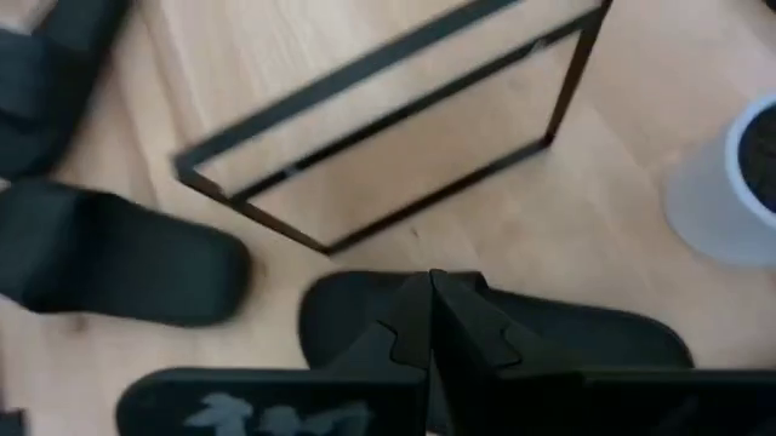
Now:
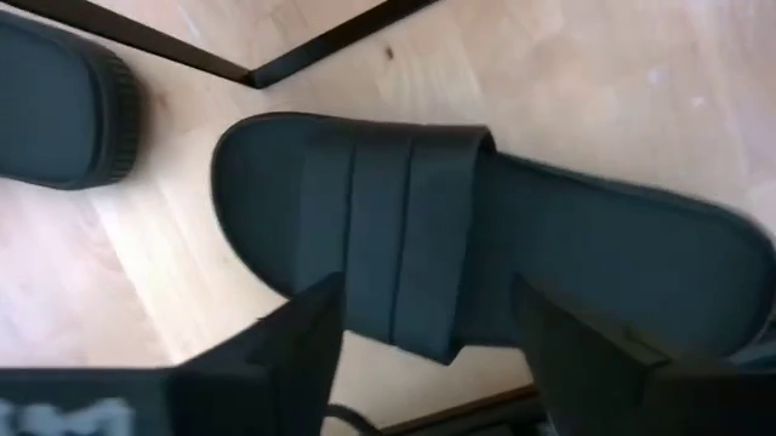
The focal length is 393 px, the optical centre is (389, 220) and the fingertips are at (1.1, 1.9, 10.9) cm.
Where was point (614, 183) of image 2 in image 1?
[570, 308]
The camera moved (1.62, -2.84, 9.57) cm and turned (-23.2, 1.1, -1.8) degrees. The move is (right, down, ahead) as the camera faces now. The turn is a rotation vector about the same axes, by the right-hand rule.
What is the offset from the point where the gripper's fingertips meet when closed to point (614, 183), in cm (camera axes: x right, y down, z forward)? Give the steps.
Same point in image 1: (570, 308)
Lens distortion: small
Without the rotation = (570, 308) rotated by (23.2, -1.1, 1.8) degrees = (559, 152)
Shift in x = 559 - 614 = -55 px
Pixels from centre = 559 - 389 = 170 px
Depth = (focal length × move right - pixels from centre × move ahead) / shift = (393 × 1.62 - 170 × 9.57) / (-55) = (636.66 - 1626.9) / (-55) = -990.24 / (-55) = 18.0 cm
Right of the camera = (x - centre x) × depth / focal length = (614 - 389) × 18.0 / 393 = 10.3 cm
Down from the camera = (y - centre y) × depth / focal length = (183 - 220) × 18.0 / 393 = -1.7 cm
From the fingertips = (right, down, depth) - fingertips = (10.3, -1.7, 18.0) - (1.1, 1.9, 10.9) = (9.2, -3.6, 7.1) cm
Between the fingers? no
